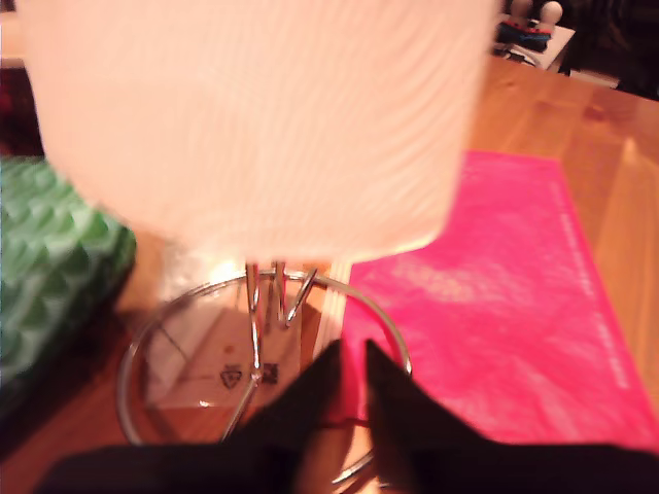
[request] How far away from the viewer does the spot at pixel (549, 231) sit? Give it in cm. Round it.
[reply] 33 centimetres
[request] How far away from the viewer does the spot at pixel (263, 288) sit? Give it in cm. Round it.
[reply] 27 centimetres
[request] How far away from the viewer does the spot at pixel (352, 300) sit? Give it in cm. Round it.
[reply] 27 centimetres
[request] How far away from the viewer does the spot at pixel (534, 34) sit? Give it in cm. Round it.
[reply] 160 centimetres
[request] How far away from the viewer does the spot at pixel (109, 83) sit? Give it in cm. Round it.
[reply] 11 centimetres
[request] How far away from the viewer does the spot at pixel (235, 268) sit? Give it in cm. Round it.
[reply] 28 centimetres
